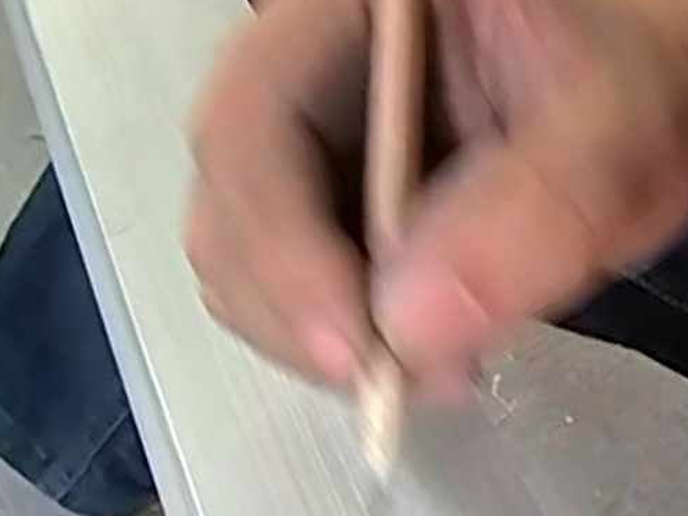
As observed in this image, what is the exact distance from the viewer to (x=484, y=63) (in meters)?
0.171

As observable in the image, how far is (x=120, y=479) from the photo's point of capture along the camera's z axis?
0.587 metres

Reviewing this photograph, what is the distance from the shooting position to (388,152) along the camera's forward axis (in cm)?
16.0

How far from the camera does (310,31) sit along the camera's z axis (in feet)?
0.522

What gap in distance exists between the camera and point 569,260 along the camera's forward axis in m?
0.151

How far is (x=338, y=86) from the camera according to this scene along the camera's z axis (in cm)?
15.7

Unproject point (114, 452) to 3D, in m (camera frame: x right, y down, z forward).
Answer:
(-0.122, 0.104, 0.575)

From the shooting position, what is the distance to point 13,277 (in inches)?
22.46

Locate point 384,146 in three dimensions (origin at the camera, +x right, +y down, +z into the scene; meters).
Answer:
(0.006, -0.017, 0.160)

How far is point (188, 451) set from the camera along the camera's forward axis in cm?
22.9

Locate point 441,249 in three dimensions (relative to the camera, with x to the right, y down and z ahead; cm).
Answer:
(1.4, -0.1, 15.2)

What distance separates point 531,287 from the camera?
0.499 ft
